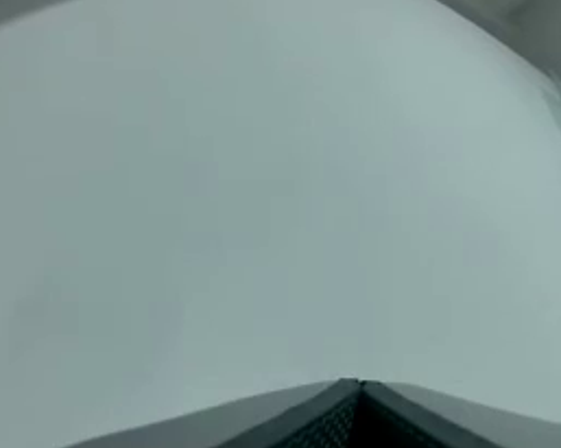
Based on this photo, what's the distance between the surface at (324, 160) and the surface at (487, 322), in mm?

Around 559 mm

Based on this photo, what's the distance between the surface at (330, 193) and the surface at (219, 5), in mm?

Around 551 mm

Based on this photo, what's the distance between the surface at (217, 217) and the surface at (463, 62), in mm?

Around 1231 mm

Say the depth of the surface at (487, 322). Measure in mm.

Around 680 mm

